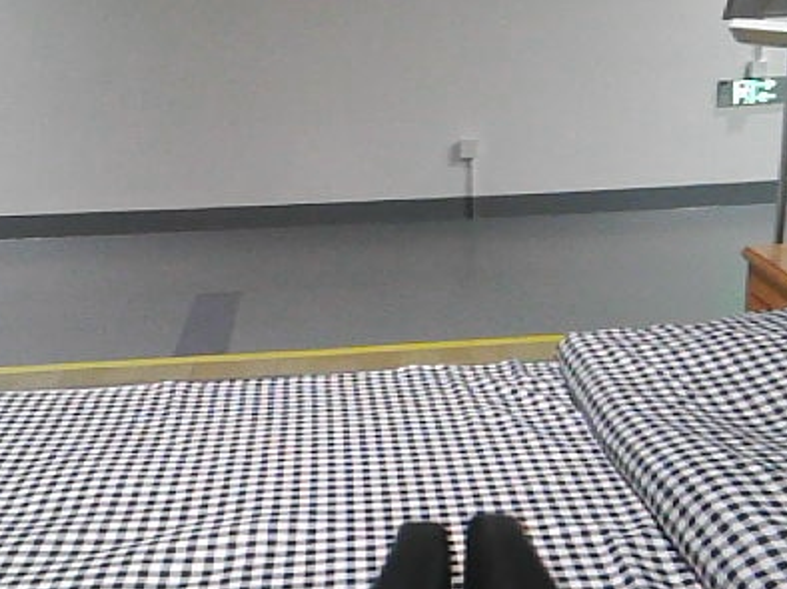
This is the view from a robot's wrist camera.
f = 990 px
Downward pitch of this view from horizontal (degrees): 15
